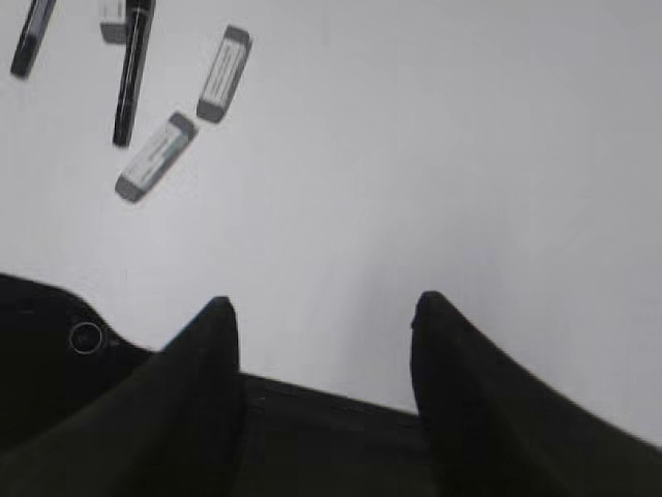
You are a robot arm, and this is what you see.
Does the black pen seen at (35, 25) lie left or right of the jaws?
left
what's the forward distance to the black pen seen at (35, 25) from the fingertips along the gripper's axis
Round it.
9 in
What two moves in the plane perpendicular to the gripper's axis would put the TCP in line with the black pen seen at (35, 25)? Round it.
7 in left / 2 in up
